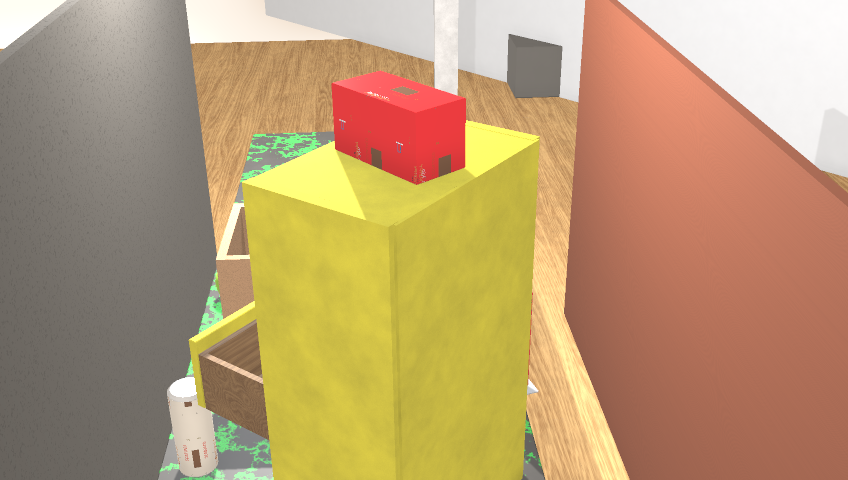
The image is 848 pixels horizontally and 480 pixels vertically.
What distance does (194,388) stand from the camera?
1211 mm

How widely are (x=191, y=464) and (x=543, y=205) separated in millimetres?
2438

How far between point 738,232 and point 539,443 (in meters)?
0.980

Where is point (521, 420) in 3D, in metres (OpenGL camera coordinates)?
(0.127, -0.234, -1.193)

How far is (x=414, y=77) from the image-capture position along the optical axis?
5029 mm

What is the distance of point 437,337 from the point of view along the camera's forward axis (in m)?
0.951

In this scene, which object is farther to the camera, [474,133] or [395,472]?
[474,133]

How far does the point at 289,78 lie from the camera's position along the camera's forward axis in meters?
5.034

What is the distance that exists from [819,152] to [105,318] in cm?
315.9

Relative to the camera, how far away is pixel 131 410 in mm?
1653

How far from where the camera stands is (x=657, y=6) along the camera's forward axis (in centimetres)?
411.4

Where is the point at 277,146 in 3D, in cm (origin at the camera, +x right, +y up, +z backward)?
(-38.0, 24.2, -238.3)

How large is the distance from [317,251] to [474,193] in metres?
0.171

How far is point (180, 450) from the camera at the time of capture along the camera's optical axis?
1.234 metres

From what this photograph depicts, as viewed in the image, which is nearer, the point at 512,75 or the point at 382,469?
the point at 382,469

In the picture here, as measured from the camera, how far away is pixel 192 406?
3.934ft
